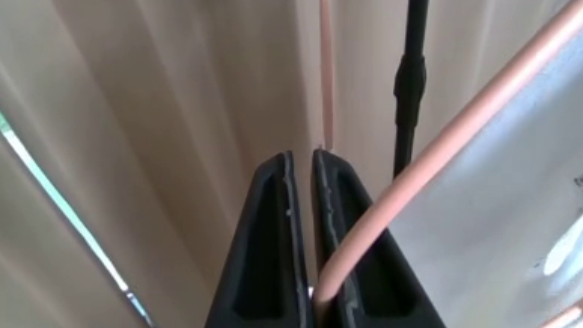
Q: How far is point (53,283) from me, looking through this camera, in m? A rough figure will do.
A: 0.73 metres
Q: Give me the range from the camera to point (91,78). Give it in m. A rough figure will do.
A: 0.58 metres
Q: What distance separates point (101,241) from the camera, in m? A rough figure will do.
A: 0.69 metres
